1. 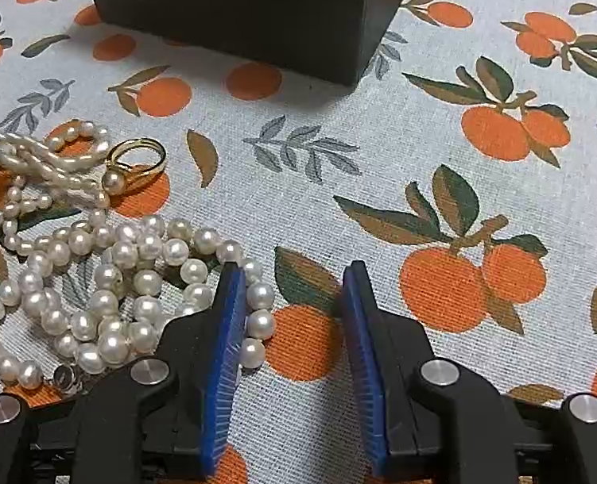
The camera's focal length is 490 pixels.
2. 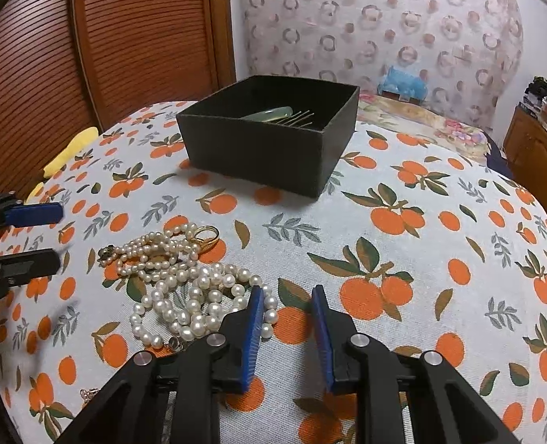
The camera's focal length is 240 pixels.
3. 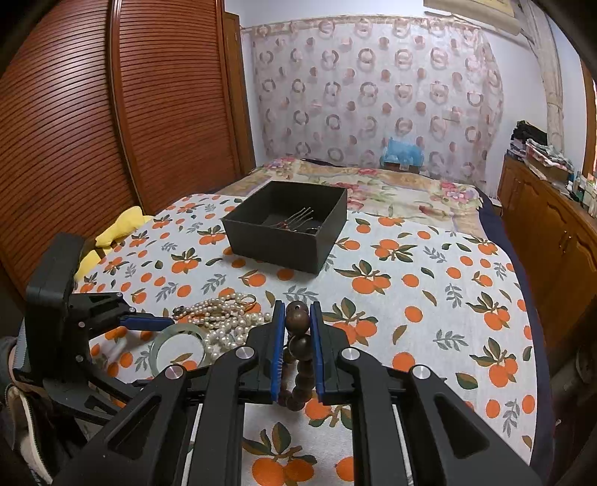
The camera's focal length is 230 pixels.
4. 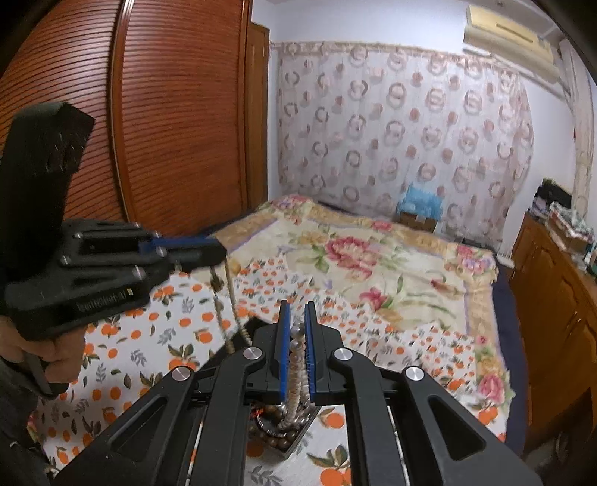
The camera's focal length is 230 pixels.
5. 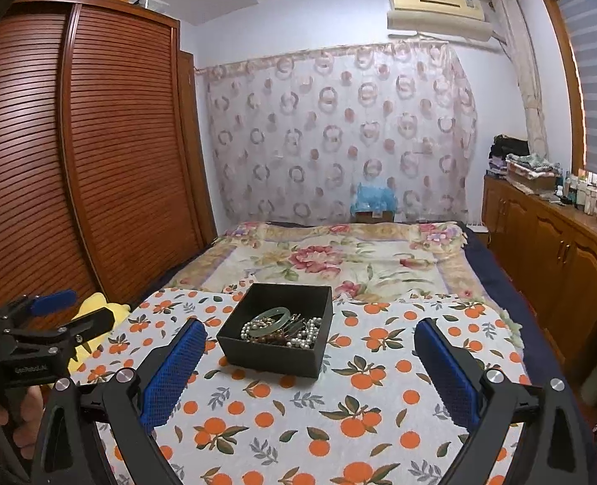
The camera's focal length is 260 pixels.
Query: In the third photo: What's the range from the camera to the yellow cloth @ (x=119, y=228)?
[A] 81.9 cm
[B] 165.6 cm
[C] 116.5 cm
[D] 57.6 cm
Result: D
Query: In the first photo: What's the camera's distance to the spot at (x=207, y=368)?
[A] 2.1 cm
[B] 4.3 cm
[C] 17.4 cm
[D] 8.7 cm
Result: D
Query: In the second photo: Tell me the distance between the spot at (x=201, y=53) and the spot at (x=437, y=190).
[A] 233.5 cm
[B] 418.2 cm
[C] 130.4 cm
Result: C
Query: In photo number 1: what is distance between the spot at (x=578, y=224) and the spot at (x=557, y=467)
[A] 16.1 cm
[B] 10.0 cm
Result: B
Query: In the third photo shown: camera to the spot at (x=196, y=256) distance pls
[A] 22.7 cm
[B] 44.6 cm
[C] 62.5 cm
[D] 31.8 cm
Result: D
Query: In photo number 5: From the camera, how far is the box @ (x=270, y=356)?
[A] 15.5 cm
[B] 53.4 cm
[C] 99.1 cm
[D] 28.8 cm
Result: D
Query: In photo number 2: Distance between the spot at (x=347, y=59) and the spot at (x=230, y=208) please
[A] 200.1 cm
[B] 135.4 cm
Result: A
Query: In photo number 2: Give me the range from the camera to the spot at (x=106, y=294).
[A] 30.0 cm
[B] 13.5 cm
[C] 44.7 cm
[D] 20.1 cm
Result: B
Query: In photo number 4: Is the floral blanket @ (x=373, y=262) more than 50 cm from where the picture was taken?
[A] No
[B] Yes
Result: B
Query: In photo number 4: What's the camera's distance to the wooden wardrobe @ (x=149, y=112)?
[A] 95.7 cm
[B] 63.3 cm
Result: B
